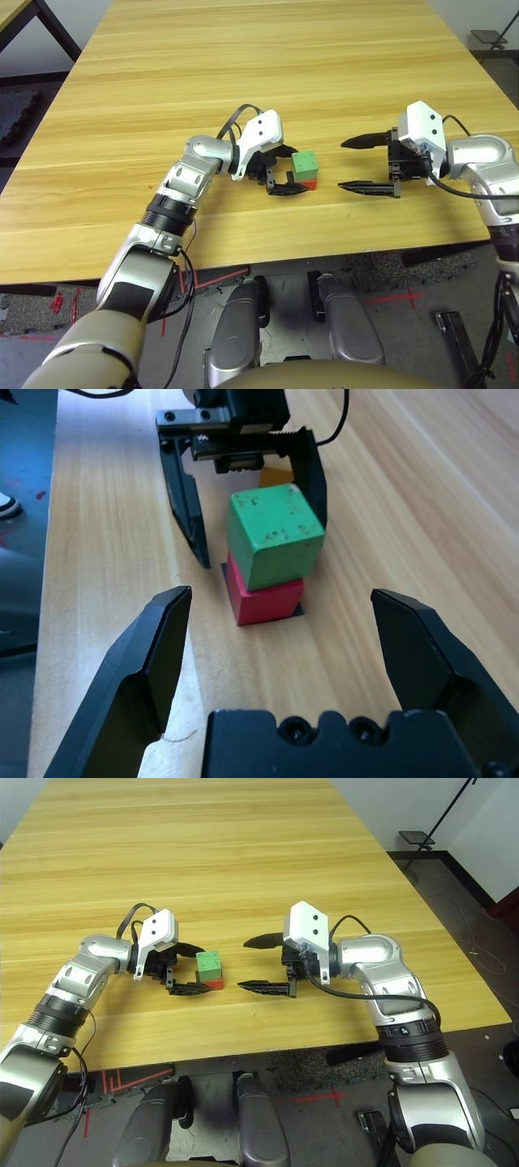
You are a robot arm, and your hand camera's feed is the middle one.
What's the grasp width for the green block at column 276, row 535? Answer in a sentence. It's about 2.2 inches across.
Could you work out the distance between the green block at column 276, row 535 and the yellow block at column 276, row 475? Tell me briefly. Looks like 4.6 inches.
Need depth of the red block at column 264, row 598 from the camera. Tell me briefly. Close to 7.6 inches.
